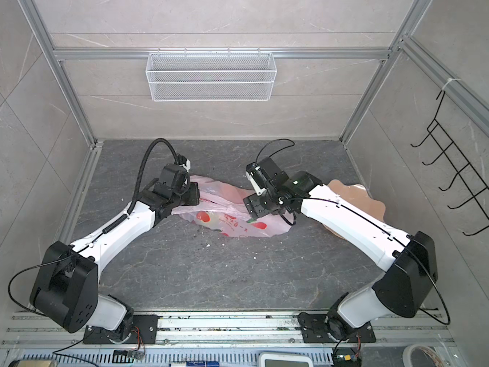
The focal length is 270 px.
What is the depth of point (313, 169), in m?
1.130
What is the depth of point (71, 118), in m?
1.100
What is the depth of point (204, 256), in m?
0.888
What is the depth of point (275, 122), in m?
1.200
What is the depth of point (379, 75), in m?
0.994
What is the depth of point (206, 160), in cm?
115.7
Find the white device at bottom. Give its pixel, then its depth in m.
(265, 359), 0.667 m
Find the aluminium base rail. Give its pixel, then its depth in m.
(177, 331), 0.758 m
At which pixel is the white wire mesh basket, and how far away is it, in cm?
(229, 69), 93.8 cm
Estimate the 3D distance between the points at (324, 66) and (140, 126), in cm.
80.1
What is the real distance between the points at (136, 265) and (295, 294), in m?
0.507
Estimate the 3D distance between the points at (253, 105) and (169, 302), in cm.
80.1
